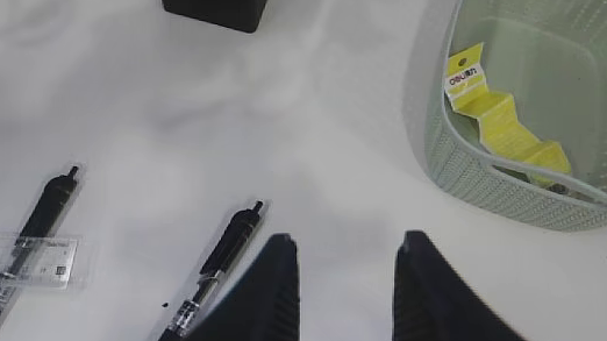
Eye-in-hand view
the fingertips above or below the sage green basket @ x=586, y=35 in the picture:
below
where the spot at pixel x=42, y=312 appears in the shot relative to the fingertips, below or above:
below
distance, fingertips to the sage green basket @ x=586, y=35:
16.5 inches
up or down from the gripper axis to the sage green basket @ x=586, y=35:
down
